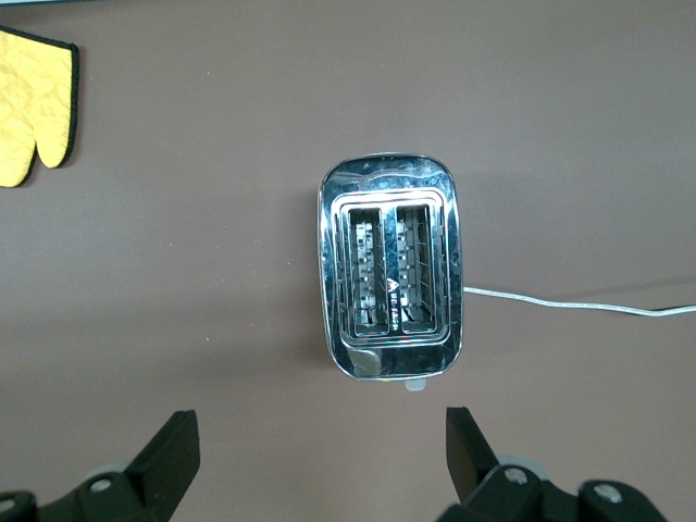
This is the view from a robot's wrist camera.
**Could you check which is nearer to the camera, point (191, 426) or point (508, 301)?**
Point (191, 426).

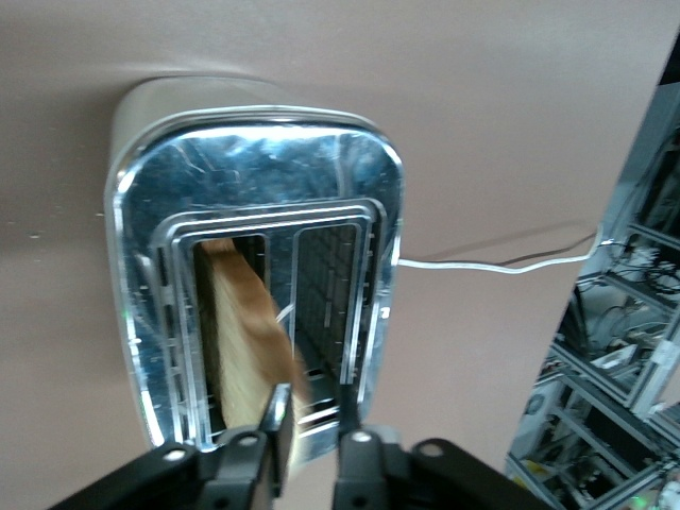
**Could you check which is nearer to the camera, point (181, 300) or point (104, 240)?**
Point (181, 300).

